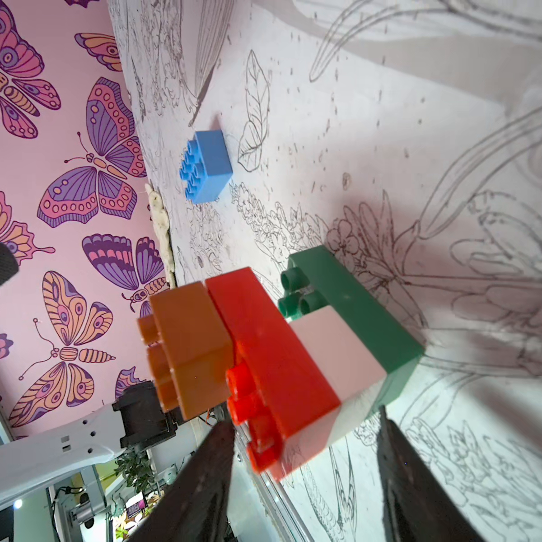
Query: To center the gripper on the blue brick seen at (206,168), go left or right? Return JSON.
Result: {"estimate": "left"}
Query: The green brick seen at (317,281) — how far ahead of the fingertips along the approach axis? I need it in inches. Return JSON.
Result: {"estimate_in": 1.9}
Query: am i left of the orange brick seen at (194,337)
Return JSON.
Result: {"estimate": false}
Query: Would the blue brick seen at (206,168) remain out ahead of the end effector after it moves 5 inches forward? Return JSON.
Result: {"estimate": true}
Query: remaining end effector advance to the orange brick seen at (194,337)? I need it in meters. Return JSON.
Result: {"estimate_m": 0.016}
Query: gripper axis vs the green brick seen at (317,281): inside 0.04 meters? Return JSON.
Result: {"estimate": true}
